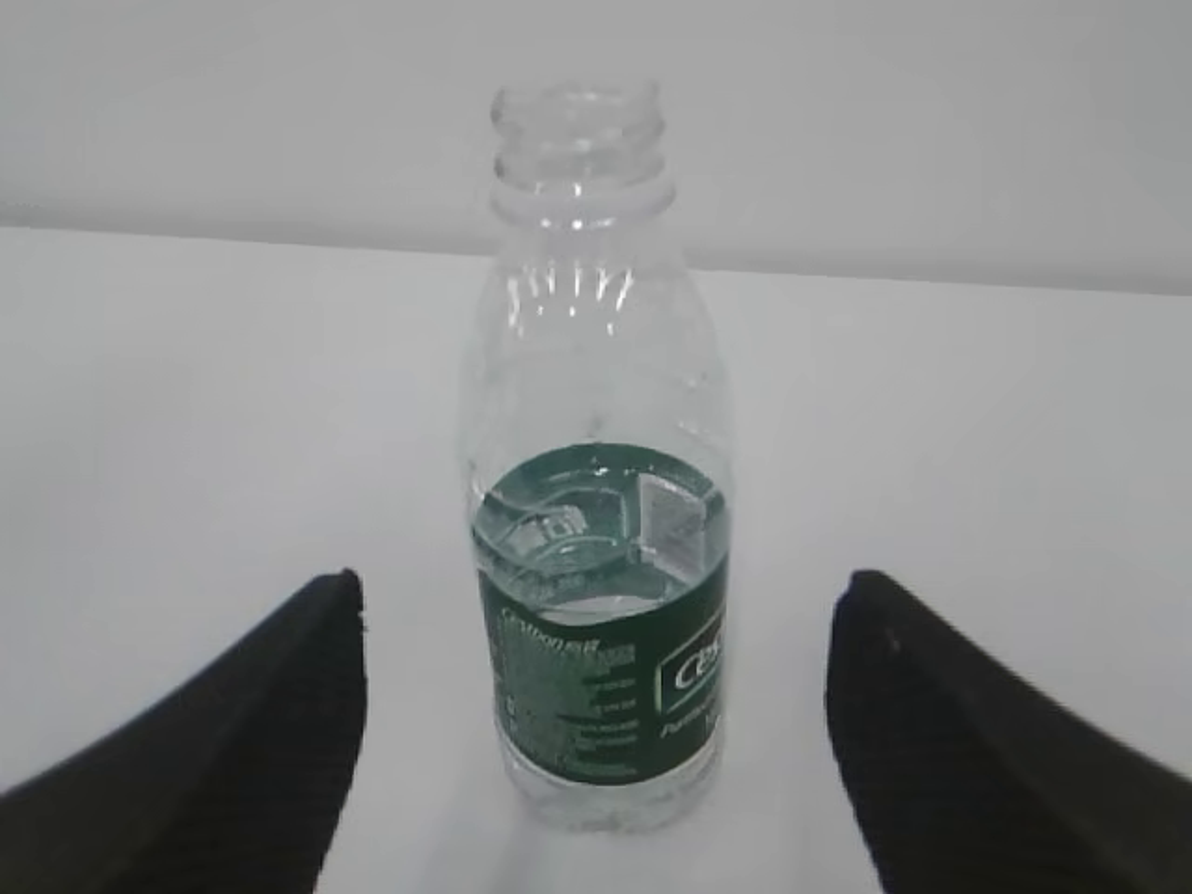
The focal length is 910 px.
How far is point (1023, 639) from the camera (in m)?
0.275
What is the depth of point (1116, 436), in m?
0.352
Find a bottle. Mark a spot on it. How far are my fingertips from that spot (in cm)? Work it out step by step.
Where the fingertips would meet: at (591, 605), depth ~ 12.1 cm
Bottle: at (593, 423), depth ~ 37.4 cm
Forward = object depth - fingertip depth = 37.4 - 12.1 = 25.3 cm
Right of the fingertips ~ -0.2 cm
Down from the fingertips ~ -2.1 cm
Total distance = sqrt(forward**2 + right**2 + down**2) = sqrt(25.3**2 + (-0.2)**2 + (-2.1)**2) = 25.4 cm
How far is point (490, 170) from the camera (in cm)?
49.3
